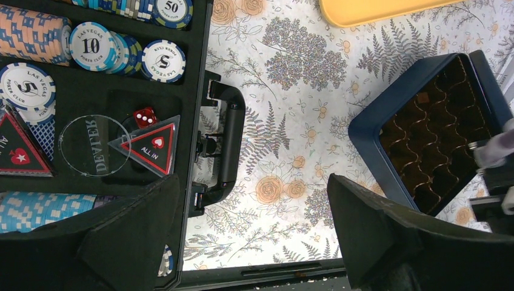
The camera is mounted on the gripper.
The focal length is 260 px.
Nudging the poker case at <91, 97> so it sits nearer the image's vertical centre line means moving it which way, left or right?
Answer:
Right
If the poker case at <91, 97> were pushed to the left in the image, would it end up nearer the photo's centre?
Answer:
No
